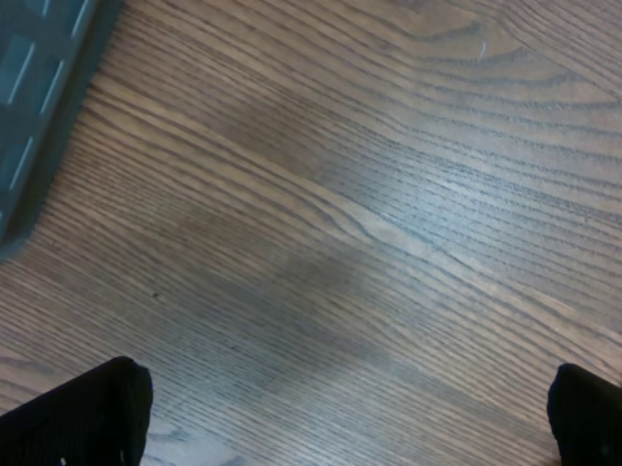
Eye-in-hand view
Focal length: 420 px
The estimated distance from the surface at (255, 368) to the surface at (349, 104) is 15.9 centimetres.
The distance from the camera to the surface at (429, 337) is 24.0 centimetres.
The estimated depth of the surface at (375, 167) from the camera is 23.6 centimetres.
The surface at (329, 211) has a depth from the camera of 23.8 centimetres.
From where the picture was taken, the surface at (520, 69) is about 22.9 centimetres away.
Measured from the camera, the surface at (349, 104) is 23.4 centimetres away.
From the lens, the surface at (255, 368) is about 24.5 centimetres away.
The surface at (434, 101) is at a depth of 23.2 centimetres.
